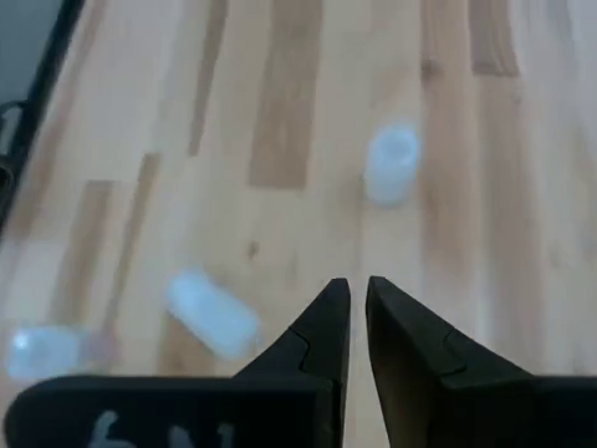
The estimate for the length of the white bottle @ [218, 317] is 69 mm.
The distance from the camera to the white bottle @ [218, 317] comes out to 253 mm.
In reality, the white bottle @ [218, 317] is 33 mm wide.
